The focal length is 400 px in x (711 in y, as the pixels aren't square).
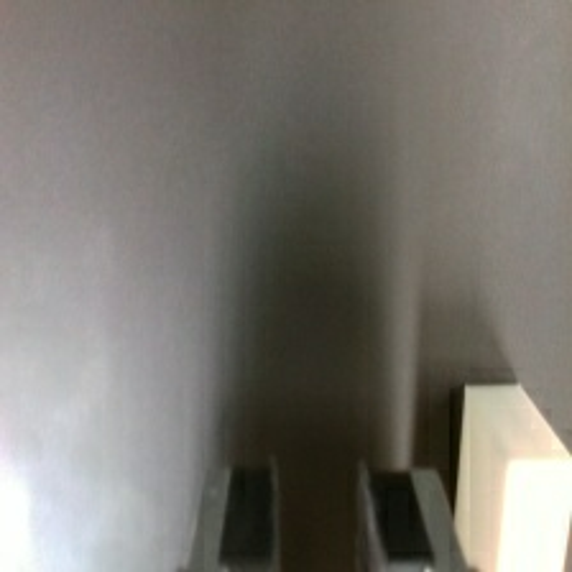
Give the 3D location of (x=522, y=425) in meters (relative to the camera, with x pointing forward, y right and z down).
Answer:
(0.128, 0.074, 0.026)

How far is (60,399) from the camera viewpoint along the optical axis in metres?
0.142

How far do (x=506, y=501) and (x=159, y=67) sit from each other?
0.127 meters

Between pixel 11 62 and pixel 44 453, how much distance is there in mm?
76

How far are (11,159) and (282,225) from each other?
0.282 ft

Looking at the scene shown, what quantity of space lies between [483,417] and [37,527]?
0.527 feet

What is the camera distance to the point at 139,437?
0.145m

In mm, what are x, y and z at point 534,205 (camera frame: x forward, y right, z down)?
(134, 81, -14)

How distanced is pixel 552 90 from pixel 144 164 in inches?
5.12

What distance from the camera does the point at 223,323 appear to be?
13.8 centimetres

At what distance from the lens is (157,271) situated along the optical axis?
0.135m

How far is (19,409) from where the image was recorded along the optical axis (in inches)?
5.58

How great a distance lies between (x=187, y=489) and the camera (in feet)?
0.490

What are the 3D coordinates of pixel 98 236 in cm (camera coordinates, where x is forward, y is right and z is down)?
(13.2, -6.3, -0.8)

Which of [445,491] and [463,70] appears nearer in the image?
[463,70]

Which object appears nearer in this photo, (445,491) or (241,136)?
(241,136)

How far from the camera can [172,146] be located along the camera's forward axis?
0.128 metres

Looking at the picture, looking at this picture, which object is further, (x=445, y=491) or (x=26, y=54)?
(x=445, y=491)

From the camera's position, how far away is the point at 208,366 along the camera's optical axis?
141 millimetres

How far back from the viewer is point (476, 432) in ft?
0.443

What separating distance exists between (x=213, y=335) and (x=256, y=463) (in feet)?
0.104
